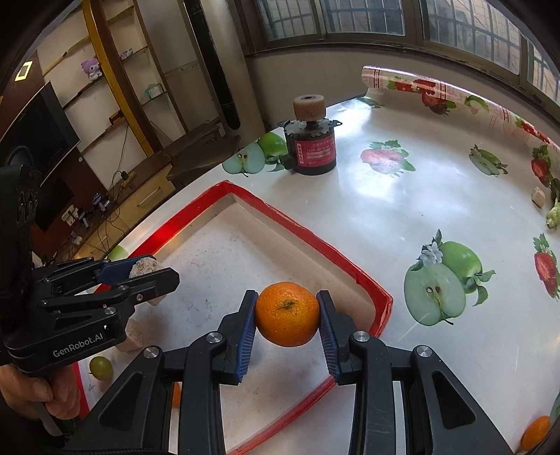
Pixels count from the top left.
Operator: the depth at point (340, 403)?
A: 10.9 centimetres B: 3.5 centimetres C: 6.2 centimetres
Robot: A
Operator: If I'm looking through this camera, how far away is point (169, 111)?
A: 278.7 centimetres B: 141.5 centimetres
Robot: B
Operator: Is point (254, 73) nearer the camera than point (254, 197) is?
A: Yes B: No
Robot: B
Operator: Pick the nearer of point (323, 393) and point (385, 169).
A: point (385, 169) B: point (323, 393)
Robot: B
Operator: Need depth of point (272, 391) from the camera.
A: 12.1 centimetres B: 19.0 centimetres
Robot: A
